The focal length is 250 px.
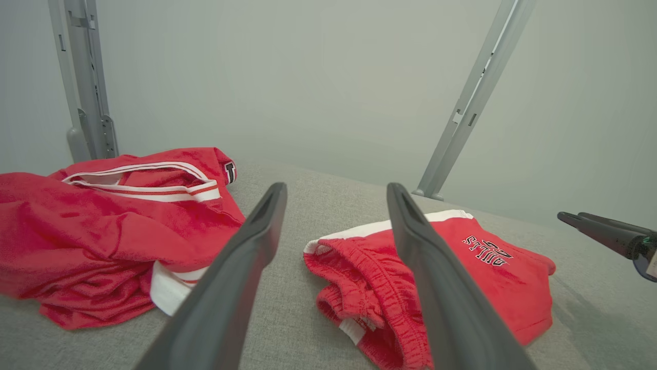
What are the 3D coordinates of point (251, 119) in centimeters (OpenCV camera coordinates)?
(-22.2, -16.7, 72.1)

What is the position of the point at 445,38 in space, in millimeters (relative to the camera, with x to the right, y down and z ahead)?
(283, -338, 600)

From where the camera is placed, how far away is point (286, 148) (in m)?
0.757

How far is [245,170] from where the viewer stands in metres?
0.406

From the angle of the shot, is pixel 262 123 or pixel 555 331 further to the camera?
pixel 262 123

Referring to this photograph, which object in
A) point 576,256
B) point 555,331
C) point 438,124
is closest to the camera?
point 555,331

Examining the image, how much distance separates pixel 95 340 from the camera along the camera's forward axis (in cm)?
16.6

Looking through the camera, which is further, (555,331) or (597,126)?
(597,126)

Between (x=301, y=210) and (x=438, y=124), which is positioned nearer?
(x=301, y=210)

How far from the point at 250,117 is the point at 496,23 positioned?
2.190 ft

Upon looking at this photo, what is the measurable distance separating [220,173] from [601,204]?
1125mm

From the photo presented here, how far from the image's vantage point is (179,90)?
693 mm

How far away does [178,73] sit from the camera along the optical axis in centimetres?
67.2

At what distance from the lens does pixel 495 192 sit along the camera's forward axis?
0.783 m

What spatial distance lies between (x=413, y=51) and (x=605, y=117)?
0.573 metres

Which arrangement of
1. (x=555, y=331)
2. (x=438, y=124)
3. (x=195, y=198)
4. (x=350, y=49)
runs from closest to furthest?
(x=195, y=198), (x=555, y=331), (x=350, y=49), (x=438, y=124)

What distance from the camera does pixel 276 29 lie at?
612 mm

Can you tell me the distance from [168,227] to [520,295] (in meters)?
0.342

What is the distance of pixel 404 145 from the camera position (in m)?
0.729

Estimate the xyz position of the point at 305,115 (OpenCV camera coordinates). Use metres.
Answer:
(-0.065, -0.173, 0.707)

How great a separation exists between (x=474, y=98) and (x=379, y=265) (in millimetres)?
637

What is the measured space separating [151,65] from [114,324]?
2.358 feet

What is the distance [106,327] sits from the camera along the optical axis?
6.85 inches
